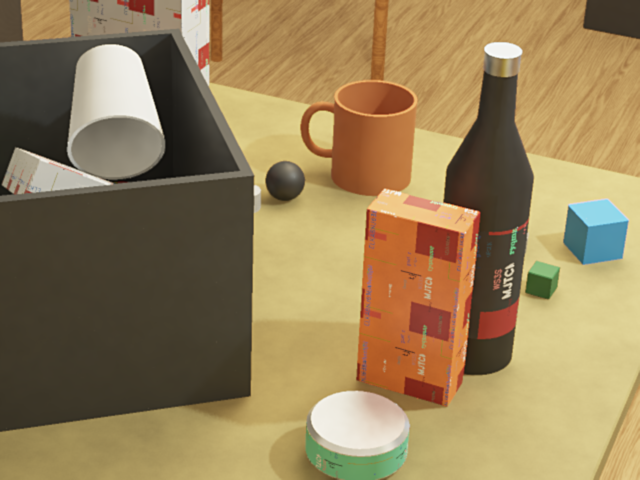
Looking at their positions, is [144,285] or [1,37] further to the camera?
[1,37]

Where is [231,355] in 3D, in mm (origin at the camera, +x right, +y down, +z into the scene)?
(-76, 99, 1319)

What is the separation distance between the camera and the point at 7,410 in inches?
50.52

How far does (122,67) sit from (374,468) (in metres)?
0.428

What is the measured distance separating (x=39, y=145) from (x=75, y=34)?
24.9cm

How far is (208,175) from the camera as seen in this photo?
1231 millimetres

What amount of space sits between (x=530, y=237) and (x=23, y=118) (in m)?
0.529

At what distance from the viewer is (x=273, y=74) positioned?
11.795 feet

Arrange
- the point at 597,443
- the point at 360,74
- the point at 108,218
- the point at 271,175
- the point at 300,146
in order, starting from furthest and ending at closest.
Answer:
the point at 360,74 → the point at 300,146 → the point at 271,175 → the point at 597,443 → the point at 108,218

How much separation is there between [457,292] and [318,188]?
41.8cm

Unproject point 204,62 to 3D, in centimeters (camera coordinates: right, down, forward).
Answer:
(-12.7, -19.5, 169.9)

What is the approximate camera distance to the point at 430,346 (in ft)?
4.333

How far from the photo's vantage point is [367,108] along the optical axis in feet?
5.584

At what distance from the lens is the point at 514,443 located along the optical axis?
1.305m

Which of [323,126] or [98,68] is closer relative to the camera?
[98,68]

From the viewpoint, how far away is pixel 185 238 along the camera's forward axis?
1.246m

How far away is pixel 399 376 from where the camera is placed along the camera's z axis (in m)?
1.350
